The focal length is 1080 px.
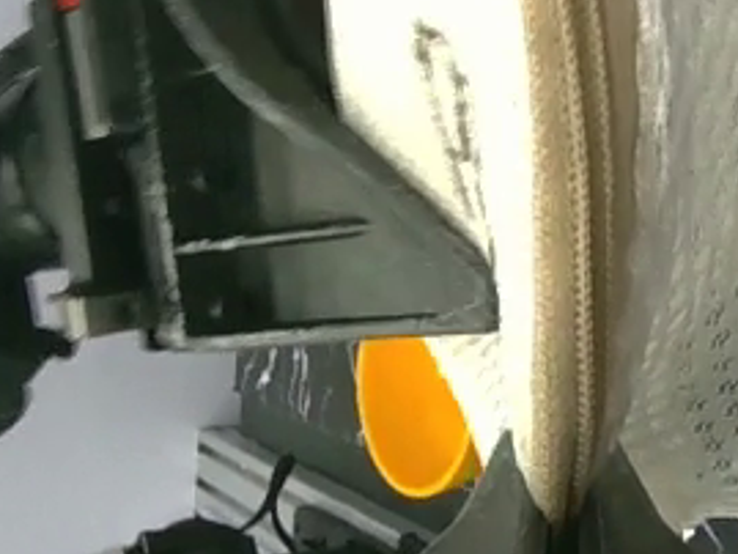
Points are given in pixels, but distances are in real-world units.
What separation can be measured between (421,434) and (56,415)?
1.405 feet

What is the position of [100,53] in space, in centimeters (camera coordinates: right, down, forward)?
(-5.7, -4.8, 24.8)

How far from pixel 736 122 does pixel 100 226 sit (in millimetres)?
169

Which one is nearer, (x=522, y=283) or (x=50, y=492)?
(x=522, y=283)

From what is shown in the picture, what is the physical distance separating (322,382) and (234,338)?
1.642 feet

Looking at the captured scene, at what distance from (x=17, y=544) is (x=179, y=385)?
0.169 meters

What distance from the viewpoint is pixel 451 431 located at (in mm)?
540

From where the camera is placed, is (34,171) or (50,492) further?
(50,492)

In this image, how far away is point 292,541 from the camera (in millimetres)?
741

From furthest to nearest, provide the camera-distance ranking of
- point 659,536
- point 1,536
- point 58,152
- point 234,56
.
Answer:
point 1,536 → point 58,152 → point 234,56 → point 659,536

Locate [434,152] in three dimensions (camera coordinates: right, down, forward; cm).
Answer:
(1.3, -2.4, 21.1)

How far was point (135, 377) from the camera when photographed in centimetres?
91.1

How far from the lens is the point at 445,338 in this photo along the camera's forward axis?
22.7 cm

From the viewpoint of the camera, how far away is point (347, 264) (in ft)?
0.754

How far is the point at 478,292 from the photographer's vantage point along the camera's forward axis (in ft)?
0.685

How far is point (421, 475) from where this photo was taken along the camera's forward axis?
527 millimetres

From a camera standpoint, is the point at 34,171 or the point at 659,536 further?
the point at 34,171

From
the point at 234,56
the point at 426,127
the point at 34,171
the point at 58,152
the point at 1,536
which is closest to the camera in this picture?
the point at 426,127

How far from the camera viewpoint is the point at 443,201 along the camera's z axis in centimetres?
21.7

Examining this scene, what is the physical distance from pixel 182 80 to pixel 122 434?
700 mm

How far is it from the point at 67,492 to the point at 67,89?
69.5 cm

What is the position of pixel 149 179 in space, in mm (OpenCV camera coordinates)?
(-48, -22, 253)

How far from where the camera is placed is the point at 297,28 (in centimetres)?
25.5
